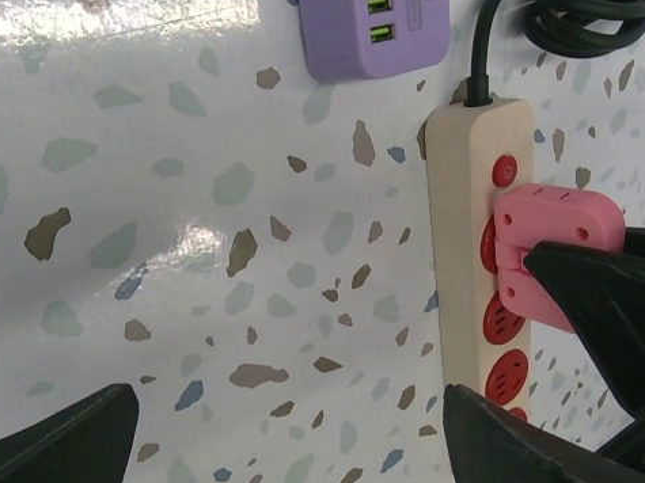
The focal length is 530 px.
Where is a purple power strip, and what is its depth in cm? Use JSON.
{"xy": [370, 26], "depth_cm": 18.4}
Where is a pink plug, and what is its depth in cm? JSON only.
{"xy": [535, 213], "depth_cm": 23.1}
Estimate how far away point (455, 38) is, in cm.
24.9
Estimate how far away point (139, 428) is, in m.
0.218
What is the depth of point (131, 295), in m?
0.199
